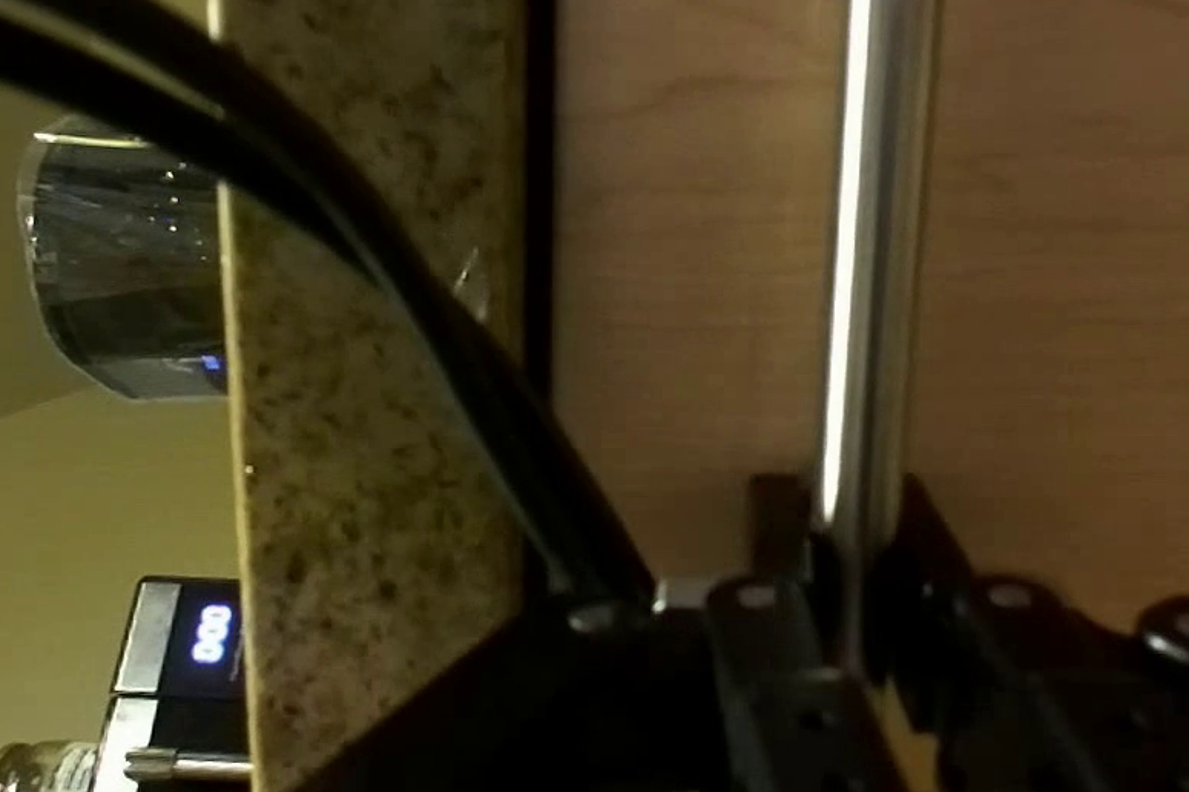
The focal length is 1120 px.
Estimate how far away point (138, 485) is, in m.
3.693
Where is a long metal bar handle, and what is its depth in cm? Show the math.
Location: (867, 326)
Edge pixels: (832, 272), (915, 279)
Size in the image = sqrt((915 - 832)^2 + (279 - 272)^2) = 83 px
True size ≈ 1.1 cm
Depth = focal length * true size / size in the image = 1120 * 1.1 / 83 = 14.8 cm
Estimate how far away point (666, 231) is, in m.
0.184
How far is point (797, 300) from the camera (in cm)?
18.4
